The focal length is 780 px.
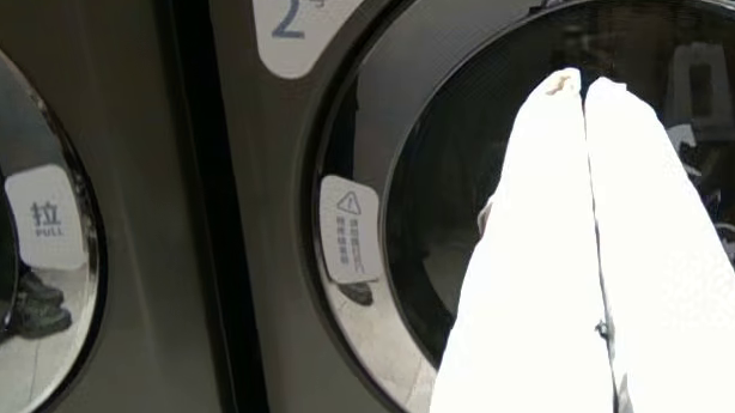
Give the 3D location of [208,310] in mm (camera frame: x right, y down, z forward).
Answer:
(-146, 98, 802)

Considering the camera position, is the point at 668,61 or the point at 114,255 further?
the point at 114,255

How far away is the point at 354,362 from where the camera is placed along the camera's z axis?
74.2cm

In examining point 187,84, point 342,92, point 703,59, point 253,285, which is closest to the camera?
point 703,59

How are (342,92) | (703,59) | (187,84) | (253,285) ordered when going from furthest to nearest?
1. (253,285)
2. (187,84)
3. (342,92)
4. (703,59)

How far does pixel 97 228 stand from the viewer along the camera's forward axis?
74.2 cm

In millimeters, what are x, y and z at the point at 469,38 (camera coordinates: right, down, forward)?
(78, -127, 588)

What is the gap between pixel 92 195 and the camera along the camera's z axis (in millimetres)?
728

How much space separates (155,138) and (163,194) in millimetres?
54

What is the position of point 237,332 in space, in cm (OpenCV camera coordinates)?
(-12.5, 12.4, 83.6)

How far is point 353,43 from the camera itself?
0.605 metres

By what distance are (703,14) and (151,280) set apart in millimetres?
533

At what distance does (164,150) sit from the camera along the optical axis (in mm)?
717

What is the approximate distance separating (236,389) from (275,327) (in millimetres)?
133

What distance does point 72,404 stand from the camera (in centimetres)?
83.9

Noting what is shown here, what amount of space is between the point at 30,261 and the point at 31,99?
0.155 meters

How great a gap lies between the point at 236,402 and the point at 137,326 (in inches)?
5.51

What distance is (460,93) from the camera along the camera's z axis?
2.003ft

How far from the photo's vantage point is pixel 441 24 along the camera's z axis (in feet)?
1.923

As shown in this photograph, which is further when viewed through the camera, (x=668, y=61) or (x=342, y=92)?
(x=342, y=92)

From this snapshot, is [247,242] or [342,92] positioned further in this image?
[247,242]

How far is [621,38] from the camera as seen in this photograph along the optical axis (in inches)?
22.41

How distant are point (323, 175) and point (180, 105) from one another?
0.142m
